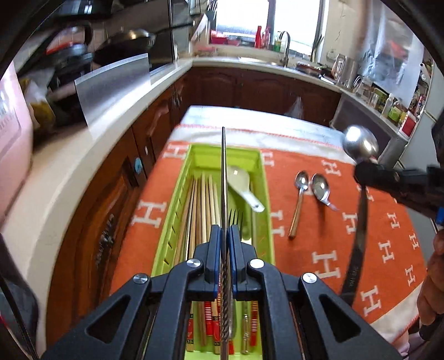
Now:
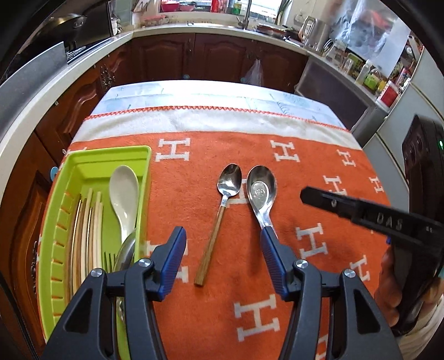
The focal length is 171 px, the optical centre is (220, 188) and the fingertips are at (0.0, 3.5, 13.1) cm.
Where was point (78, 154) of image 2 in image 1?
[198, 145]
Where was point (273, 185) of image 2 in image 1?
[327, 186]
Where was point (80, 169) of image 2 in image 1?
[195, 158]
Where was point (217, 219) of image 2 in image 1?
[298, 201]
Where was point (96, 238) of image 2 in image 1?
[214, 205]
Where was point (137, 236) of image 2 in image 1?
[267, 204]
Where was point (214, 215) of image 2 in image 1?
[296, 199]
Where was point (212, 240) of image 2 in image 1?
[297, 213]
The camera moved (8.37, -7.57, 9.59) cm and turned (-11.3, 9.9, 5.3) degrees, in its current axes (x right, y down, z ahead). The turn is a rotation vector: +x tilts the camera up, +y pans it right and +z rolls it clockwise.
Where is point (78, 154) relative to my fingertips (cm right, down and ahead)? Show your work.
Match in image 1: (198, 145)
Lens distortion: too large to triangulate
Depth ≈ 15.0 cm
Right of the camera ≈ -17.3 cm
Down from the camera ≈ -4.1 cm
From the fingertips = (right, down, depth) − fingertips = (-17.3, -4.1, 15.0) − (0.0, 3.5, 13.1) = (-17.3, -7.6, 1.9) cm
Is that point where the fingertips would close? no
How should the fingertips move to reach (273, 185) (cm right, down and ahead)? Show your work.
Match in image 1: (327, 186)
Lens distortion: noticeable, but triangulation still works here
Without the rotation = (327, 186) rotated by (11.3, -9.9, -5.3) degrees = (290, 145)
Shift in y = 145 − 185 = -40 px
Pixels from centre = 145 − 188 = -43 px
Depth = (focal length × move down − pixels from centre × move ahead) ÷ shift = (171 × (-7.57) − (-43) × 9.59) ÷ (-40) = (-1294.47 − (-412.37)) ÷ (-40) = -882.1 ÷ (-40) = 22.1 cm
Right of the camera ≈ 7.1 cm
Down from the camera ≈ -0.4 cm
From the fingertips = (right, down, depth) − fingertips = (7.1, -0.4, 22.1) − (0.0, 3.5, 13.1) = (7.1, -3.9, 9.0) cm
Is that point where the fingertips would close? no
